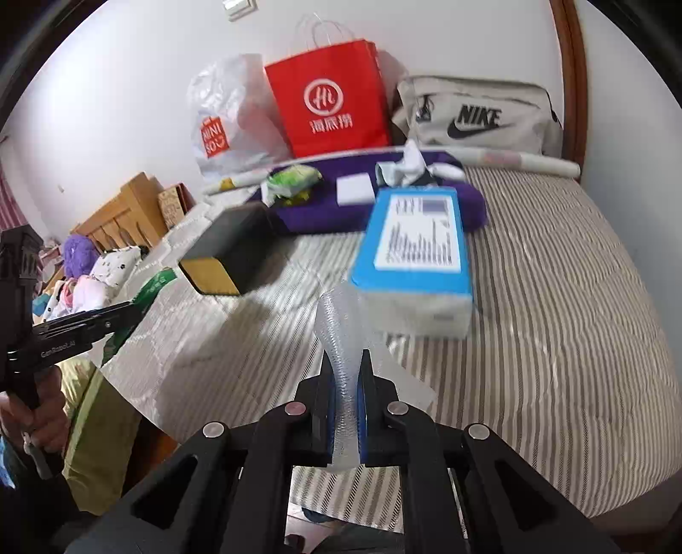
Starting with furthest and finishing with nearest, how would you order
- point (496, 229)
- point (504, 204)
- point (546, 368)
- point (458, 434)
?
point (504, 204)
point (496, 229)
point (546, 368)
point (458, 434)

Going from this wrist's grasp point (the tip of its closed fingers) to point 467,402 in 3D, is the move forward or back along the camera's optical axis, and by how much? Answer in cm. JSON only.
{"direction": "forward", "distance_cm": 3.6}

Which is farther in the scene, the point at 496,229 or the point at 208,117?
the point at 208,117

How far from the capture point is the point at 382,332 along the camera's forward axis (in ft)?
0.709

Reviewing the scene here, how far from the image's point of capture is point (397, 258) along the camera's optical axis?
194 mm

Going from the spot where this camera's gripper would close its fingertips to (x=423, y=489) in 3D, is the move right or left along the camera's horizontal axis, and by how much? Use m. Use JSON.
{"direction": "right", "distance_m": 0.016}

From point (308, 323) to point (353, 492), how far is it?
15.6 centimetres

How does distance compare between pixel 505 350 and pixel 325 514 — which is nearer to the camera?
pixel 325 514

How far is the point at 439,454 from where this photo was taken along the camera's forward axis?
0.055m

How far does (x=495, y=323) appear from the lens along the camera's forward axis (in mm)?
202

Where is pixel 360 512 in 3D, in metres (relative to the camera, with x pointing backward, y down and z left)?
(-0.127, 0.148, -0.010)

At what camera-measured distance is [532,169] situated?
0.369 metres

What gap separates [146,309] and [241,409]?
126mm

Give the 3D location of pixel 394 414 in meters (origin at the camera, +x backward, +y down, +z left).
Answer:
(-0.073, 0.038, -0.015)

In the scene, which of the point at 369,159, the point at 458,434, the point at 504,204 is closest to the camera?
the point at 458,434

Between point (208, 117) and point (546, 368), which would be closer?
point (546, 368)

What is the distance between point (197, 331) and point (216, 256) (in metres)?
0.093

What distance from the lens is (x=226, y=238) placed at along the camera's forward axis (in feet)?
0.901

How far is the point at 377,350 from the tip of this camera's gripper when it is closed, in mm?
16

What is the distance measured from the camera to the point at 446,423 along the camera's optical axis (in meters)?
0.159

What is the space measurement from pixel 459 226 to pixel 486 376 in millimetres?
127

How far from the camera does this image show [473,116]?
37.4 cm

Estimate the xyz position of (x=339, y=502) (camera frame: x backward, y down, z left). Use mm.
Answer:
(-135, 144, 5)

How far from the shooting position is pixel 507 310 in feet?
0.682

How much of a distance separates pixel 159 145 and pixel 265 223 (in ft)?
2.718

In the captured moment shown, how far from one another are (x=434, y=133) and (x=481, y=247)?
299mm

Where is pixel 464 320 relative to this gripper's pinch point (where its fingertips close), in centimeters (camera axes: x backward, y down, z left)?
(-5.0, -1.4, -8.6)
